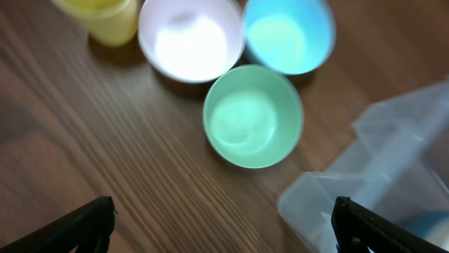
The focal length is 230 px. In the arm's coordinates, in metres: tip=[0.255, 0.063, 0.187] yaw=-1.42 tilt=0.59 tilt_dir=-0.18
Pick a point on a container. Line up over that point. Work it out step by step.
Container: pixel (389, 172)
Going straight down, the gripper lands at: (190, 168)
Offset right in the image ≈ 0.157 m
Offset up in the image ≈ 0.007 m
Image right, in the arm's axes = (cos(yaw), sin(yaw)) = (cos(-1.42), sin(-1.42)) = (0.150, -0.989)
Image up, in the arm's axes = (-sin(yaw), cos(yaw)) = (0.989, 0.150)
Move = offset right × image right + offset up × image up = 0.157 × (0.150, -0.989) + 0.007 × (0.989, 0.150) = (0.030, -0.154) m
Target = tip + move = (0.255, 0.063) + (0.030, -0.154) = (0.285, -0.091) m
Length of the move = √(0.030² + (-0.154)²) = 0.157 m
Lined up before the move (within 0.02 m)? 0.157 ≥ 0.02, so no
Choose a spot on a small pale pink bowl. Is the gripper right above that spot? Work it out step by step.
Small pale pink bowl: pixel (191, 29)
Going straight down, the gripper lands at: (190, 168)
Offset right in the image ≈ -0.005 m
Offset up in the image ≈ 0.182 m
Image right, in the arm's axes = (cos(yaw), sin(yaw)) = (cos(-1.42), sin(-1.42)) = (0.150, -0.989)
Image up, in the arm's axes = (-sin(yaw), cos(yaw)) = (0.989, 0.150)
Move = offset right × image right + offset up × image up = -0.005 × (0.150, -0.989) + 0.182 × (0.989, 0.150) = (0.179, 0.032) m
Target = tip + move = (0.255, 0.063) + (0.179, 0.032) = (0.434, 0.095) m
Length of the move = √(0.179² + 0.032²) = 0.182 m
Lined up (within 0.02 m)? 0.182 ≥ 0.02, so no
